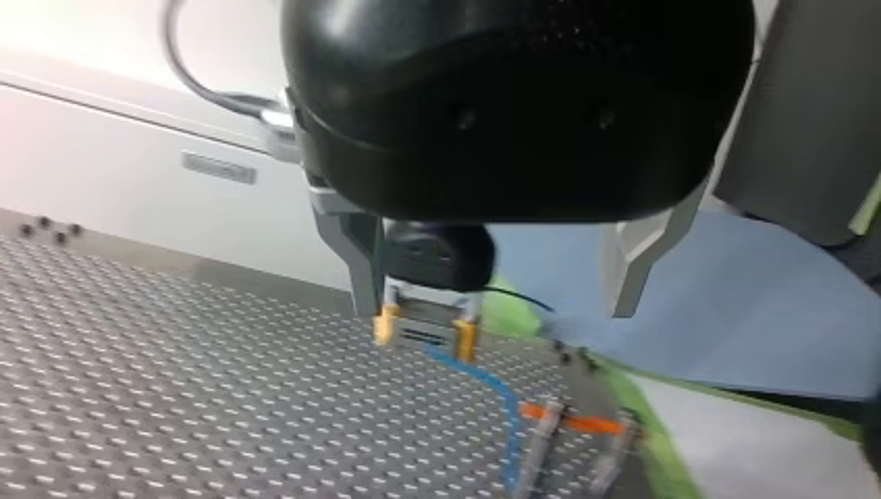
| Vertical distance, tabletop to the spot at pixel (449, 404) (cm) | 0.0 |
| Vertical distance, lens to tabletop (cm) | 24.5 |
